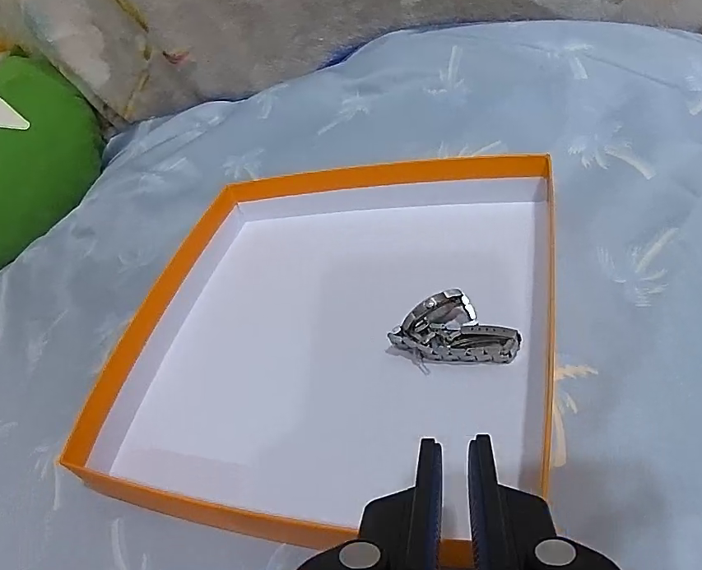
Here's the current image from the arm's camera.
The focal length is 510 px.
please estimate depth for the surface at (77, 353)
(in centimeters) About 31.3 centimetres.
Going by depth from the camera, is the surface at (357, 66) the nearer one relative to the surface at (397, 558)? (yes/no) No.
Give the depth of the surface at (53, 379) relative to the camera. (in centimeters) About 30.1 centimetres.
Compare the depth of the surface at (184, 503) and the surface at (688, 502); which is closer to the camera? The surface at (688, 502).
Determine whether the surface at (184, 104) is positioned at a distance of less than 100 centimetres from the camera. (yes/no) Yes.
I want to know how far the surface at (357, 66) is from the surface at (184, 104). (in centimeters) About 22.4 centimetres.
